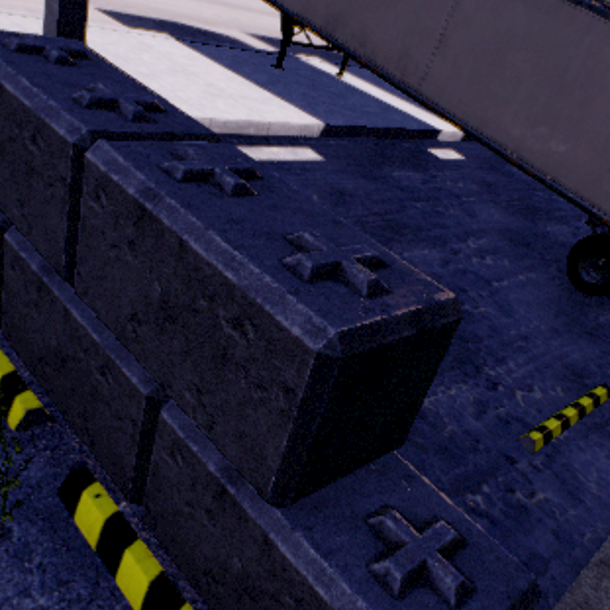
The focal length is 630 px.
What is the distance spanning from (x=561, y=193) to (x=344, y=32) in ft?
19.8

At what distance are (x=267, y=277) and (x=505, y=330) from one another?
22.6ft

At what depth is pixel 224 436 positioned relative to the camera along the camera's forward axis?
296cm

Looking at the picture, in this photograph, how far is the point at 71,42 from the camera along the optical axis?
5.03m

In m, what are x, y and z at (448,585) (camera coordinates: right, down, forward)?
(0.64, 1.25, 2.70)

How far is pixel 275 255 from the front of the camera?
2.84 m

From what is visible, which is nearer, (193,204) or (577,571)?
(193,204)

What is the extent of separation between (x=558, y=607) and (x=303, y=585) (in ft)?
3.83

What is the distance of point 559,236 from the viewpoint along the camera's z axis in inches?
513

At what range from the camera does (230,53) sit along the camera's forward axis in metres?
15.4

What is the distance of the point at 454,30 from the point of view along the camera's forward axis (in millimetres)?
11770

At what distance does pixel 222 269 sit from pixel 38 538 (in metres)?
1.93

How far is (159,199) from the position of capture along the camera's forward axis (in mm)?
3085

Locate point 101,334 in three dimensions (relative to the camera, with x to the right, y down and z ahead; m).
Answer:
(-1.18, 0.18, 3.76)

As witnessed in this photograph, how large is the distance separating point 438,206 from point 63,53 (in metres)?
8.69

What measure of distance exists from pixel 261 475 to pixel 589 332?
8295 millimetres

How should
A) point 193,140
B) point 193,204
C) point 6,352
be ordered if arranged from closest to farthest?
1. point 193,204
2. point 193,140
3. point 6,352

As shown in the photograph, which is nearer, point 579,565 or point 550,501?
point 579,565

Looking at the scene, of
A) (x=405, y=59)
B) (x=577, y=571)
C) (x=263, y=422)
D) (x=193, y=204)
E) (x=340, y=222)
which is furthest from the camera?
(x=405, y=59)

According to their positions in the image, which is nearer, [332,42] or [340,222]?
[340,222]

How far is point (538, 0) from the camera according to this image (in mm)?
10554

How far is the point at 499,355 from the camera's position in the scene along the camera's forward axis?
26.8 feet

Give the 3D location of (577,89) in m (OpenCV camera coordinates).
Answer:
(4.53, -3.55, 10.30)
